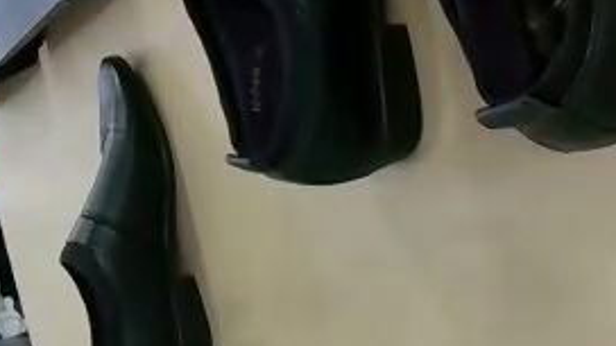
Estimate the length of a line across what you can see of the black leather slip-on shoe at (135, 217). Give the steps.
Actual span: about 8.5 cm
Edges: (73, 231), (175, 209)
Span in pixels = sqrt((175 - 73)^2 + (231 - 209)^2) = 104 px
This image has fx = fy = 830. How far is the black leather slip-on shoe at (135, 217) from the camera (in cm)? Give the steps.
Depth = focal length * actual span / span in pixels = 830 * 8.5 / 104 = 67.8 cm
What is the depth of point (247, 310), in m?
0.627
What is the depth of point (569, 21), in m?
0.249
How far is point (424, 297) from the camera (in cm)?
46.1
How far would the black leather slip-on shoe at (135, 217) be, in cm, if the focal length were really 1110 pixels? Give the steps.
Depth = focal length * actual span / span in pixels = 1110 * 8.5 / 104 = 90.7 cm
